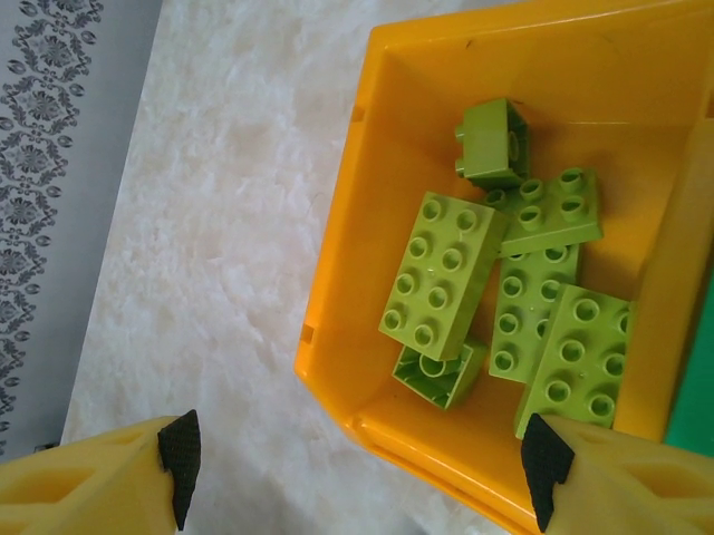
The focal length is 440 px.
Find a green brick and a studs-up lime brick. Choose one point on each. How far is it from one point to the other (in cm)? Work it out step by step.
Green brick: at (492, 133), depth ≈ 18.2 cm
Studs-up lime brick: at (454, 240), depth ≈ 17.4 cm
Offset in the image plane ≈ 4.8 cm
Depth offset = 18.2 − 17.4 = 0.8 cm
Total distance = √(offset in the image plane² + depth offset²) = √(4.8² + 0.8²) = 4.9 cm
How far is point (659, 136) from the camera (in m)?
0.170
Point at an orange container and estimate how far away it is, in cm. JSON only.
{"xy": [608, 77], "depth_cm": 14.6}
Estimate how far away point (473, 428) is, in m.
0.190
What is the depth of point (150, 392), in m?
0.401
